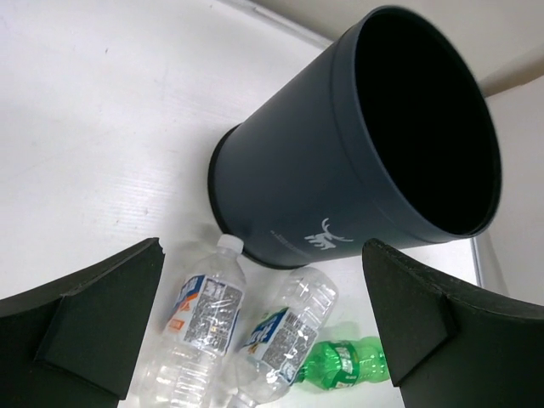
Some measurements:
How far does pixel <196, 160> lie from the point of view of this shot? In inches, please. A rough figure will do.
Around 18 inches.
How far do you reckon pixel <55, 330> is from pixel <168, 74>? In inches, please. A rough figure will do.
Best guess: 17 inches.
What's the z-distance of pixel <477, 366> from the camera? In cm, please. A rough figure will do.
Maybe 7 centimeters.
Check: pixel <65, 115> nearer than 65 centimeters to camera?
yep
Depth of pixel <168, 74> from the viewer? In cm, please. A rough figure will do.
Close to 45 centimeters.
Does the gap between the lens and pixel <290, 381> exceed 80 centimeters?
nope
